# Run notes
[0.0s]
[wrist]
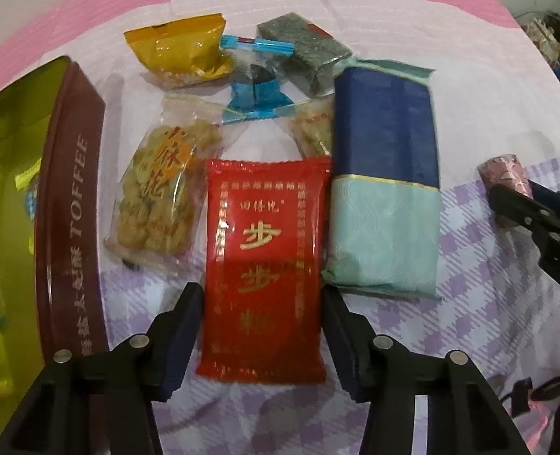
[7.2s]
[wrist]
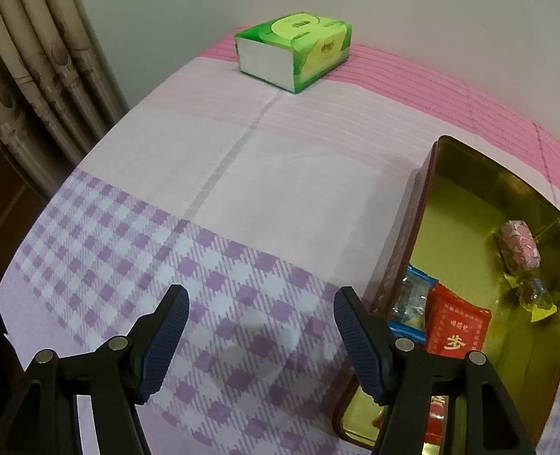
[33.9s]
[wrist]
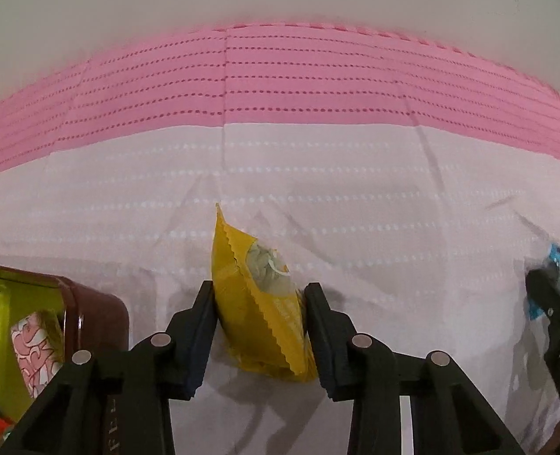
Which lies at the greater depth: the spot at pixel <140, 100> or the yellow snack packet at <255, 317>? the spot at pixel <140, 100>
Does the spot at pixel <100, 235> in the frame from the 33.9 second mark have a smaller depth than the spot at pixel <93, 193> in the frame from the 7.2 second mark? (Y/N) Y
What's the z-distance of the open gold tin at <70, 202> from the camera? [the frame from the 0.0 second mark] 104 mm
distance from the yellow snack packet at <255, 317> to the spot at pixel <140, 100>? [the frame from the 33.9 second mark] 185 mm
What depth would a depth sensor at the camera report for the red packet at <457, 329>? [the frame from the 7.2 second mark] 151 mm
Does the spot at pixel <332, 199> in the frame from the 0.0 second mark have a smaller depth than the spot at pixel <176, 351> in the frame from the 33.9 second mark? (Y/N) N
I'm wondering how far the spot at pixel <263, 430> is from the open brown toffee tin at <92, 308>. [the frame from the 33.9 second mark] 92 mm
